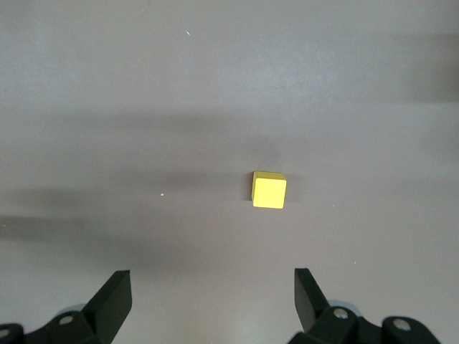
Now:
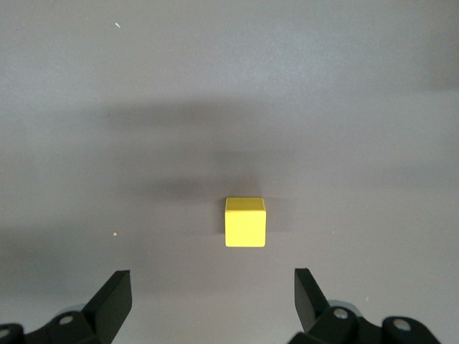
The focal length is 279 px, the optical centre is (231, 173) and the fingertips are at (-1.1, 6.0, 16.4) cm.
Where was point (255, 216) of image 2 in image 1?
[277, 184]
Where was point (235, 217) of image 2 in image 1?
[262, 183]
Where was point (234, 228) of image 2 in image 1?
[261, 192]
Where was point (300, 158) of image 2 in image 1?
[313, 146]
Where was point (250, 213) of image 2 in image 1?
[274, 181]
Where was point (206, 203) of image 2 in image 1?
[237, 174]
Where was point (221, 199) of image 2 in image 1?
[249, 173]
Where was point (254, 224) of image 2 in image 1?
[276, 190]
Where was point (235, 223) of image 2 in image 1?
[262, 188]
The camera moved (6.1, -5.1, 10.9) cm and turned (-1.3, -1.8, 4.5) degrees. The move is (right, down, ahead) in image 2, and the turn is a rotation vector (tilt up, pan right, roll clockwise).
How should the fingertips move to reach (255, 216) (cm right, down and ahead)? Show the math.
In image 1: (277, 184)
Lens distortion: small
Corrected for the turn = (277, 184) rotated by (1.3, 1.8, -4.5) degrees = (286, 174)
Disparity in y = 174 - 216 = -42 px
Pixels from centre = 174 - 173 = 1 px
Depth = (focal length * move down - pixels from centre * move ahead) / disparity = (279 * (-5.1) - 1 * 10.9) / (-42) = (-1422.9 - 10.9) / (-42) = -1433.8 / (-42) = 34.1 cm
Right of the camera = (x - centre x) * depth / focal length = (255 - 231) * 34.1 / 279 = 2.9 cm
Down from the camera = (y - centre y) * depth / focal length = (216 - 173) * 34.1 / 279 = 5.3 cm
Offset = (right, down, depth) - fingertips = (2.9, 5.3, 34.1) - (-1.1, 6.0, 16.4) = (4.0, -0.7, 17.7) cm
Would the fingertips close on that exact spot? no
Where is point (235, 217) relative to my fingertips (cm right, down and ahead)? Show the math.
In image 1: (262, 183)
Lens distortion: small
Corrected for the turn = (262, 183) rotated by (1.3, 1.8, -4.5) degrees = (271, 174)
Disparity in y = 174 - 217 = -43 px
Pixels from centre = 174 - 173 = 1 px
Depth = (focal length * move down - pixels from centre * move ahead) / disparity = (279 * (-5.1) - 1 * 10.9) / (-43) = (-1422.9 - 10.9) / (-43) = -1433.8 / (-43) = 33.3 cm
Right of the camera = (x - centre x) * depth / focal length = (235 - 231) * 33.3 / 279 = 0.5 cm
Down from the camera = (y - centre y) * depth / focal length = (217 - 173) * 33.3 / 279 = 5.3 cm
Offset = (right, down, depth) - fingertips = (0.5, 5.3, 33.3) - (-1.1, 6.0, 16.4) = (1.6, -0.7, 16.9) cm
Would the fingertips close on that exact spot? no
